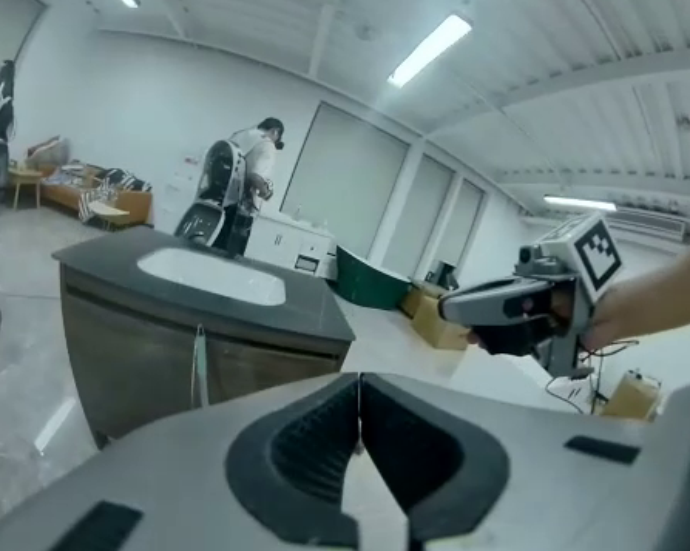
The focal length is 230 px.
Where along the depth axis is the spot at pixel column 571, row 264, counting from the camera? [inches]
6.2
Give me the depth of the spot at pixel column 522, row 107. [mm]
1639
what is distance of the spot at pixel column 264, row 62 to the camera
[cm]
233.2
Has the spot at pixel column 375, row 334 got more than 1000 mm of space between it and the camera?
yes
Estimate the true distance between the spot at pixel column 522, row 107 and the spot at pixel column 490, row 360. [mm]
2459
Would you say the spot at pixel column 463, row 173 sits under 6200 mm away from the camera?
yes
